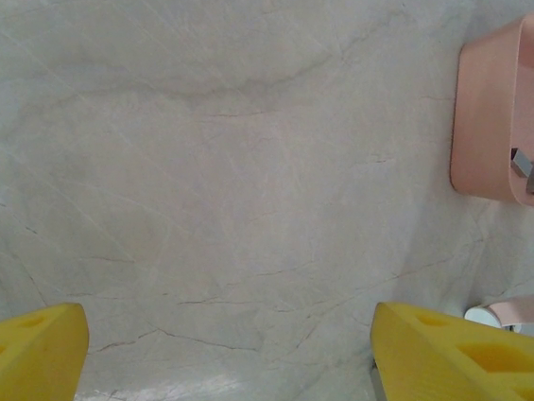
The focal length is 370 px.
Q: Check the distance from my fingertips to the shallow pink tray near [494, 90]. (Unit: cm)
A: 25.3 cm.
